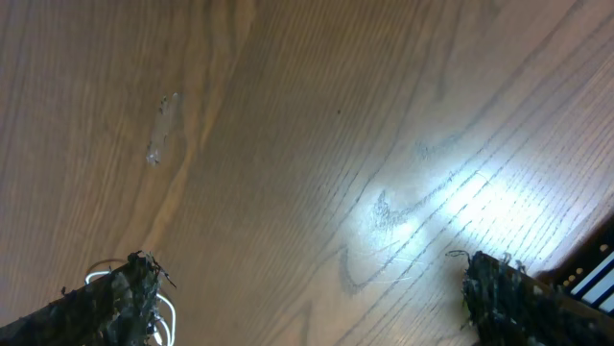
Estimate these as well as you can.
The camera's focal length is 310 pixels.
### Which of these is closer to the viewer: the spot at pixel column 563, row 46 or the spot at pixel column 24, row 259?
spot at pixel column 563, row 46

### The spot at pixel column 245, row 46 — depth (cm)? Just the number.
27.6

### How far away from the viewer does the spot at pixel column 260, row 103 sit (cm)? Just the number.
29.2

### Quick check: how far is the spot at pixel column 245, row 46 from the spot at pixel column 446, row 231 (cm)? Just the number.
26.5

### Estimate how far from the lens the spot at pixel column 446, row 231 is. (in cm) Just the number.
31.6

### Not the pixel distance, the real one: how far is the spot at pixel column 260, row 103 from the spot at pixel column 24, row 259 (cm)? Just the number.
36.6

### Need depth of the spot at pixel column 203, row 242 from the camera. (in cm) Just the number.
35.0

### What is the depth value of the spot at pixel column 231, row 287 (cm)? Just the number.
36.7

